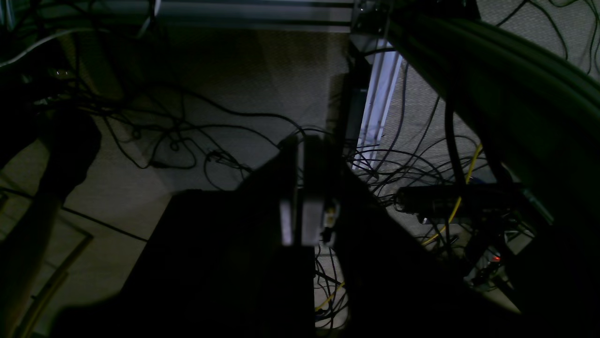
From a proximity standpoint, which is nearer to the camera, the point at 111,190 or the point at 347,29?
the point at 347,29

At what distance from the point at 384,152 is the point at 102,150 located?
880 millimetres

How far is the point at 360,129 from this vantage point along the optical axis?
2.178 feet

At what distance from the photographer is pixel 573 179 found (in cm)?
14.6

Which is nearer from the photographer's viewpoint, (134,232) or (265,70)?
(265,70)

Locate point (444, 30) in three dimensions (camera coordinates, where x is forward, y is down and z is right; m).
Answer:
(0.277, -0.154, 0.153)

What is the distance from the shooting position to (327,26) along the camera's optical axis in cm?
51.1

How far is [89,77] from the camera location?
0.639m

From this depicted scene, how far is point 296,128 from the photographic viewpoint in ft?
2.322

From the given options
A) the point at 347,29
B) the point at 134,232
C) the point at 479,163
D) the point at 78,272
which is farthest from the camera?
the point at 78,272

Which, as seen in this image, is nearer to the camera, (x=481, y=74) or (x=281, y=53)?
(x=481, y=74)

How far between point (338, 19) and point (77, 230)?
1.314 metres

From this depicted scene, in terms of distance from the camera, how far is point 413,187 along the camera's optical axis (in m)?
0.869

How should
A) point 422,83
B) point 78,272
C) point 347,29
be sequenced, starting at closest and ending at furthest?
point 347,29 → point 422,83 → point 78,272

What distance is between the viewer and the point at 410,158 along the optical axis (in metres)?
0.786

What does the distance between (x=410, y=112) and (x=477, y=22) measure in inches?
16.44

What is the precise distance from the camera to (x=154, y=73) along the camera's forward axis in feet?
2.048

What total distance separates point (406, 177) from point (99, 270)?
1545 millimetres

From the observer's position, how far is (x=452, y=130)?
237 mm

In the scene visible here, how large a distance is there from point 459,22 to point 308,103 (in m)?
0.408

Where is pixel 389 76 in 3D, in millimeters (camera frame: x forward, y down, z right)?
(574, -214, 191)

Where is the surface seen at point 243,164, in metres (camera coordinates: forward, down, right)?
(0.802, -0.023, -0.193)

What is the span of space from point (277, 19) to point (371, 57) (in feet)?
0.688
